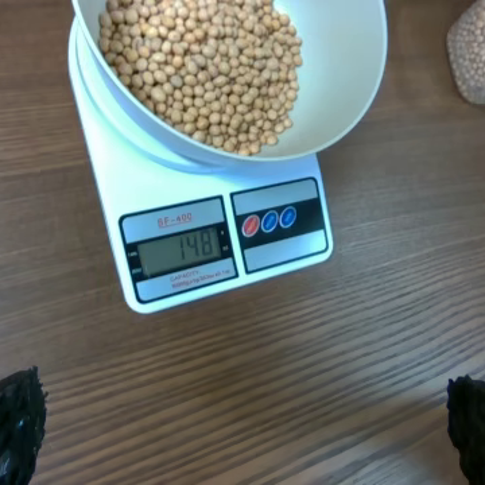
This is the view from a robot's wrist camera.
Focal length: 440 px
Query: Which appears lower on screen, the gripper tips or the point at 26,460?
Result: The point at 26,460.
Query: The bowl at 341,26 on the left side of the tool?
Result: No.
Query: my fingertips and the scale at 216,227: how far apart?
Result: 19.7 cm.
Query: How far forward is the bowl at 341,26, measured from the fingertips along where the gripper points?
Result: 23.0 cm.
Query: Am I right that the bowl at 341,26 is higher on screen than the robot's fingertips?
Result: Yes.
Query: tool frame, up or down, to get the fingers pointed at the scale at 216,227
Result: Down.
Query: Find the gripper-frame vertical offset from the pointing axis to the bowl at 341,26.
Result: Up by 7.4 cm.
